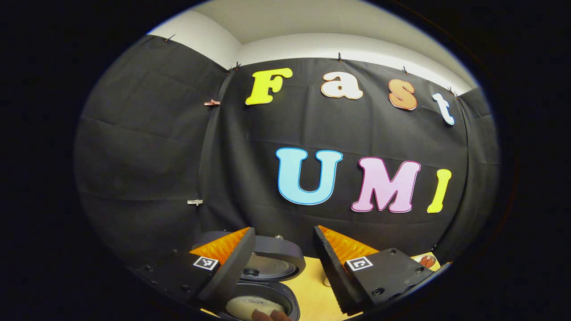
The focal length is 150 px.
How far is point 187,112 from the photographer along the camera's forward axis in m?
0.66

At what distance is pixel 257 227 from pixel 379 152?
0.80 m

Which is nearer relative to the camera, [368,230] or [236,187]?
[368,230]

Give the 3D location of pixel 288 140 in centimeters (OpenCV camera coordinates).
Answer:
(1.6, -12.8, 72.4)

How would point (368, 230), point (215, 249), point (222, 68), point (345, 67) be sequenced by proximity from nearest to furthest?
1. point (215, 249)
2. point (368, 230)
3. point (345, 67)
4. point (222, 68)

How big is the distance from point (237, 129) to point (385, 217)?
39.53 inches

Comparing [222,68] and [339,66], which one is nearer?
[339,66]

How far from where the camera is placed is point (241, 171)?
782mm

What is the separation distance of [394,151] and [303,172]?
0.49 meters

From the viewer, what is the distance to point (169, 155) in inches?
23.40

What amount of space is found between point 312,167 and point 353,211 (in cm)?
32.6

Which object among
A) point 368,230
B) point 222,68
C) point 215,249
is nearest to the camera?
point 215,249

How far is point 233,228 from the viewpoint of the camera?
785mm

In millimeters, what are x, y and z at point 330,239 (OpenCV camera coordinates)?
(42, 82, 111)

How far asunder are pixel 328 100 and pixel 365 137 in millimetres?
292

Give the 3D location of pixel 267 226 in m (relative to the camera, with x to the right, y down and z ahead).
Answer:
(-0.102, 0.405, 0.723)

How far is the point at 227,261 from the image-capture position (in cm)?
7.1

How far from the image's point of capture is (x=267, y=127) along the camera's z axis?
2.492 feet

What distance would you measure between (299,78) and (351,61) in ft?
1.34

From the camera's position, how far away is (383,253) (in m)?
0.06

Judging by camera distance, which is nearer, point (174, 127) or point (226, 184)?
point (174, 127)

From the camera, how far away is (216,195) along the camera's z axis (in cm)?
81.2

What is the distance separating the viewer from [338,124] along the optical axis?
0.66 m
